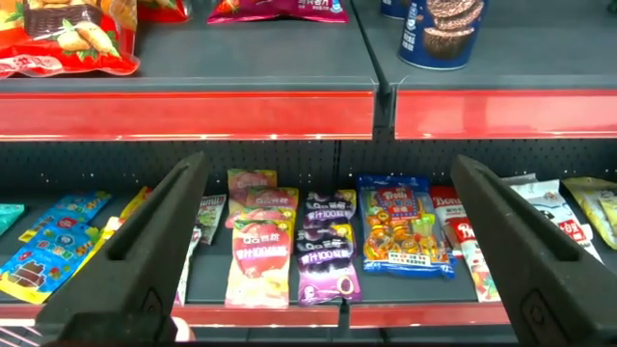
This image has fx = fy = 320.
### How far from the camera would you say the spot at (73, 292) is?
Approx. 6.6 cm.

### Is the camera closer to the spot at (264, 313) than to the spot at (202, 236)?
Yes.

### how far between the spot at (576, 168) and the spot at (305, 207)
Approx. 63.0 cm.

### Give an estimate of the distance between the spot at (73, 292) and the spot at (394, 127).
Approx. 24.2 cm.

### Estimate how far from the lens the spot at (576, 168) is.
Approx. 70.2 cm.

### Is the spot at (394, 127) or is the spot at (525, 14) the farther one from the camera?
The spot at (525, 14).

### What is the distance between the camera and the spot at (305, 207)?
Approx. 66.6 cm.

